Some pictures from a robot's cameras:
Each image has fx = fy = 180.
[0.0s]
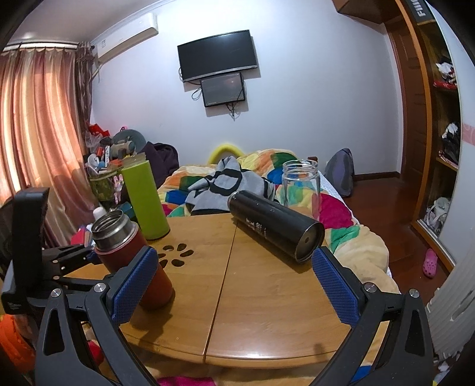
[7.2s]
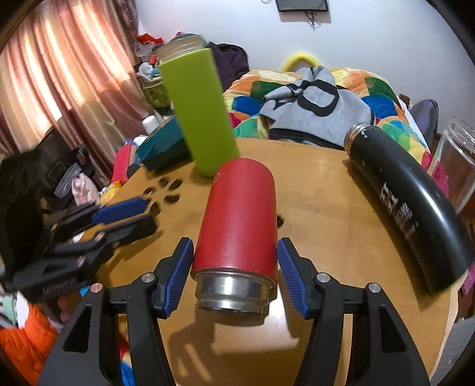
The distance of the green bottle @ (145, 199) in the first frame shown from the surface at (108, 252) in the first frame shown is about 20.6 cm.
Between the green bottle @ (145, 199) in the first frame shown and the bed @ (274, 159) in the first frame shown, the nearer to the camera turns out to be the green bottle.
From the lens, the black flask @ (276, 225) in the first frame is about 25.6 cm away.
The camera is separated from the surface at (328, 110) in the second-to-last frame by 152.2 cm.
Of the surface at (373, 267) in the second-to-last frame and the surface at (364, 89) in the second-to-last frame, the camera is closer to the surface at (373, 267) in the second-to-last frame.
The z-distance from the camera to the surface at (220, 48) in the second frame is 75.2 cm.
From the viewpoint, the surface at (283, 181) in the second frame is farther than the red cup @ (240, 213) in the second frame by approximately 9.4 cm.
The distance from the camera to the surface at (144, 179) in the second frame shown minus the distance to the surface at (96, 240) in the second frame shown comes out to 19.1 cm.
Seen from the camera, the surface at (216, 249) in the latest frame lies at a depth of 10.5 cm.
